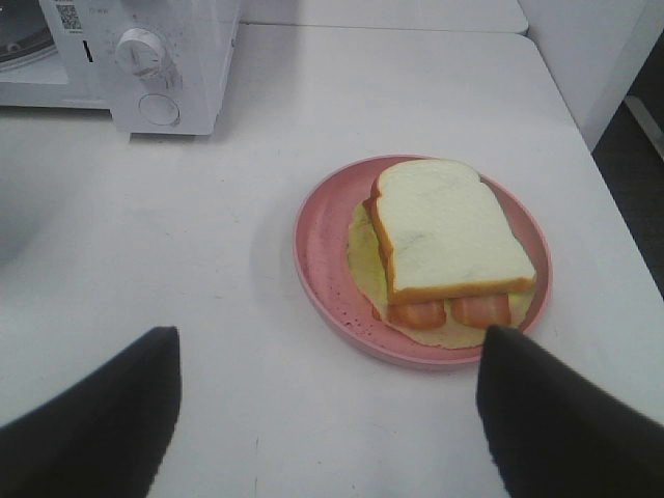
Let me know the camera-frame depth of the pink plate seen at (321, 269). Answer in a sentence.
The range from the camera to the pink plate seen at (321, 269) is 16.8 inches.
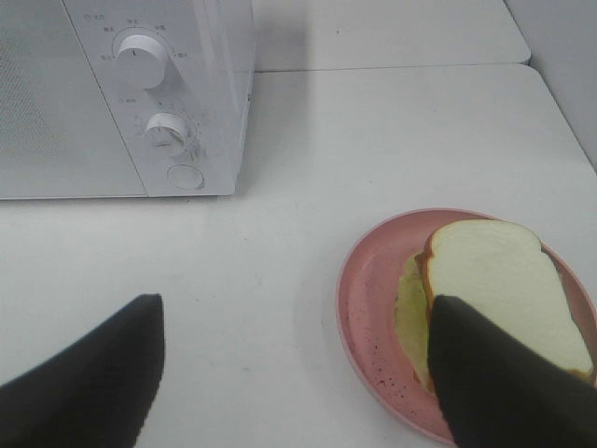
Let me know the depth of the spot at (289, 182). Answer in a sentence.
The range from the camera to the spot at (289, 182) is 20.5 inches.
